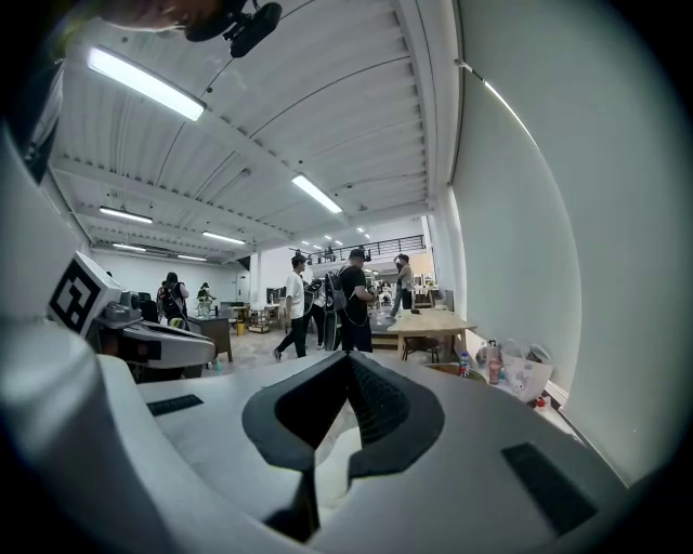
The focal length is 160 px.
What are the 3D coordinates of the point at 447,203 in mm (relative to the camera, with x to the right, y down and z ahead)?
(1426, -964, 2018)

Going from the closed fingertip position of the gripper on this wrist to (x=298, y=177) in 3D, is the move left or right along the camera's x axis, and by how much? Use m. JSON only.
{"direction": "left", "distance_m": 0.588}

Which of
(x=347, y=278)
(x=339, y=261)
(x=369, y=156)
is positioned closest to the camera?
(x=347, y=278)

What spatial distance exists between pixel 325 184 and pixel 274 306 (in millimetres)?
3875

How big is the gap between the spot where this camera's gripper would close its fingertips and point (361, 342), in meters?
1.685

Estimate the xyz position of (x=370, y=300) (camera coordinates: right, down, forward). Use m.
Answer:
(0.249, 0.291, 1.672)

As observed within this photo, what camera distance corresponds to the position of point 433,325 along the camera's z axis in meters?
1.420

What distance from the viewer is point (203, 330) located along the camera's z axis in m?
1.880

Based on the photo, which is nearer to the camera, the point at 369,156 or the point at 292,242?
the point at 369,156

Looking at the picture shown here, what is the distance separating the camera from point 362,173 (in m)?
2.278

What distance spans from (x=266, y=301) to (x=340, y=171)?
441.7 centimetres

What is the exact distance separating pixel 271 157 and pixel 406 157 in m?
1.798

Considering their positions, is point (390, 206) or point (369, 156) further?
point (390, 206)

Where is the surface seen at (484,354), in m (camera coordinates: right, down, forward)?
(1.030, 0.616, 0.941)

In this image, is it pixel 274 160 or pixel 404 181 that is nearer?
pixel 274 160

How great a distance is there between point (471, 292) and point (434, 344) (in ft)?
2.523

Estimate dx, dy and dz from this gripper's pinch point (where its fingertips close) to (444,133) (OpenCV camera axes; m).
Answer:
(1.007, -1.473, 1.130)

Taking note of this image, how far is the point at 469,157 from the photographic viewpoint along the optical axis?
3.742 feet

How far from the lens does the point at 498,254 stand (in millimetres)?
1035

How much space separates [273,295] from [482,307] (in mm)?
5243

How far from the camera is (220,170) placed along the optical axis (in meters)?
1.791

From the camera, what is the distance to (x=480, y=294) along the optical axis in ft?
4.798

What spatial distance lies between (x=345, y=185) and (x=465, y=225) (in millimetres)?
1906

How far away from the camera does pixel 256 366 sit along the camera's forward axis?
2.150 metres

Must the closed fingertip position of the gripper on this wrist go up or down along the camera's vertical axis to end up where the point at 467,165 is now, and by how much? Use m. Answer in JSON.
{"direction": "up", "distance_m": 1.119}

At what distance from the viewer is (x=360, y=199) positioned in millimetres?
3033

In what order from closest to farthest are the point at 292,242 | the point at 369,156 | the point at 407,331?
the point at 407,331, the point at 369,156, the point at 292,242
